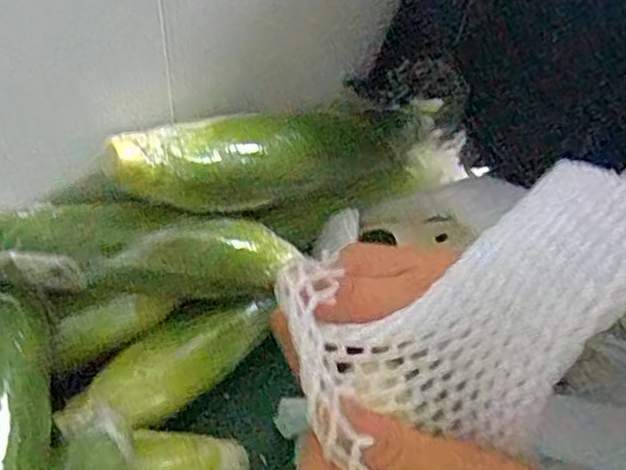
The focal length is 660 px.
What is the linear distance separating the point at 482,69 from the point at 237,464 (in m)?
0.29

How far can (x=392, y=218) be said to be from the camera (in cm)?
51.9

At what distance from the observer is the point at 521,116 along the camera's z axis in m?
0.44

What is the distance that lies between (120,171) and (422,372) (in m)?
0.22

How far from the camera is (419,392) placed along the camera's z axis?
253 mm

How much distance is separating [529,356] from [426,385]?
0.04 metres

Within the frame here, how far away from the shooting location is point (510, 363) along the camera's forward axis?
0.24 meters

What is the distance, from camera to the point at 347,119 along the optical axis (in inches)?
17.92

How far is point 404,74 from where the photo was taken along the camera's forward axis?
44.5 cm

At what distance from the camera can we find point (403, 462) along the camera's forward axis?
23.2 centimetres

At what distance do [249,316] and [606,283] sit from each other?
313 mm

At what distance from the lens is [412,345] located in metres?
0.25

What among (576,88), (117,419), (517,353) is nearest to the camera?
(517,353)

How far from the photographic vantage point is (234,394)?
48.7 centimetres

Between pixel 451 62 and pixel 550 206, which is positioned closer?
pixel 550 206

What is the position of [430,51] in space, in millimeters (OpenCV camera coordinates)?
(73, -117, 435)

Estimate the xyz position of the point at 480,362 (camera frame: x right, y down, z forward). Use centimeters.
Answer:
(5.7, 4.4, 24.5)

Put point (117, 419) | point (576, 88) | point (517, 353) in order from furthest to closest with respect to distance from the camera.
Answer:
point (576, 88), point (117, 419), point (517, 353)

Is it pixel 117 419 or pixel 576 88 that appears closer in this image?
pixel 117 419

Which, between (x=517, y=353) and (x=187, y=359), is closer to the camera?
(x=517, y=353)

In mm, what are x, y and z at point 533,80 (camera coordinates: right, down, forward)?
(132, -96, 432)

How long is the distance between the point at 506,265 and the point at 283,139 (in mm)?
230

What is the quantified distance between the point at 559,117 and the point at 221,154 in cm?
21.0
